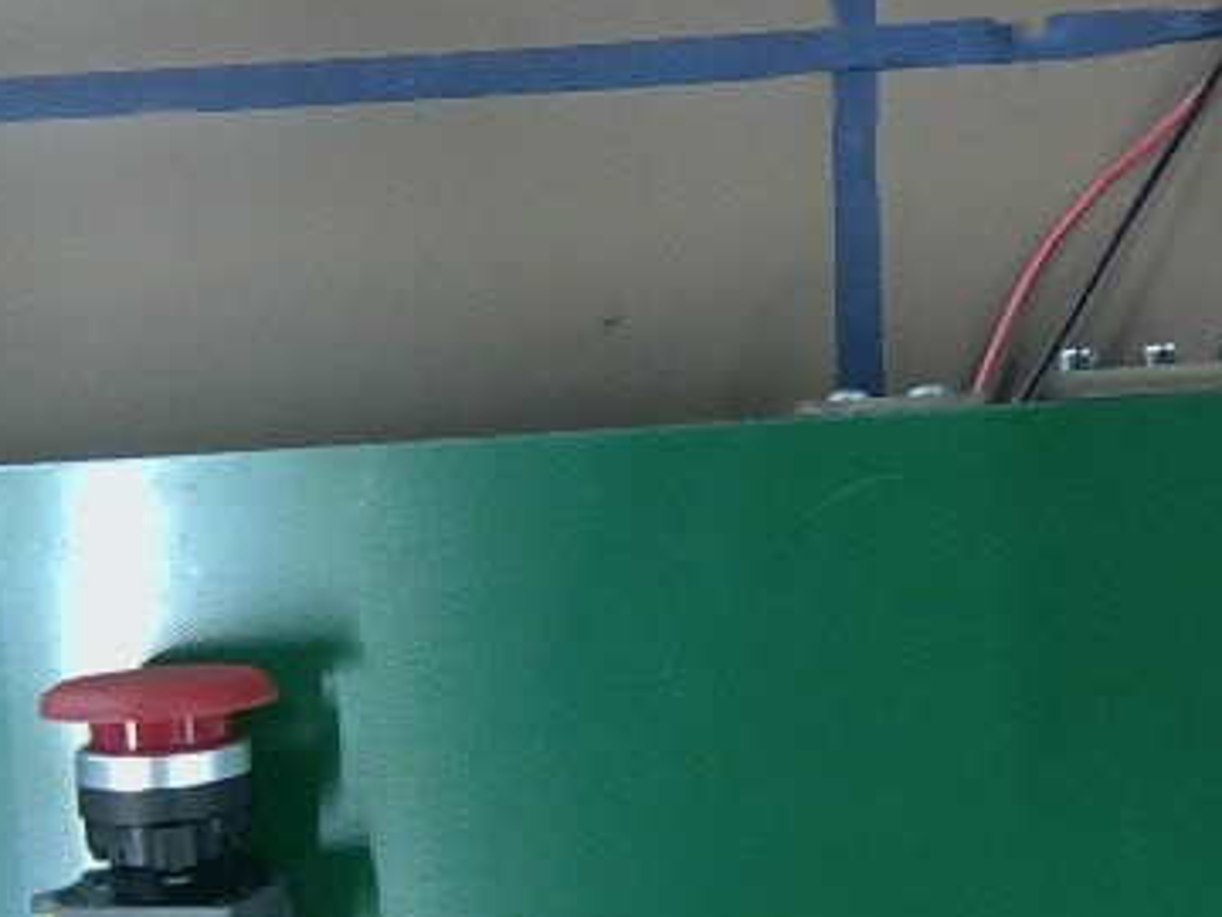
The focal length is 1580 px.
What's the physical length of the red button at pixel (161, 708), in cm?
Roughly 3.9 cm.
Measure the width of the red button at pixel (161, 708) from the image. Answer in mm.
16 mm, roughly.
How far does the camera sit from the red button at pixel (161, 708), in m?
0.278 m or so.
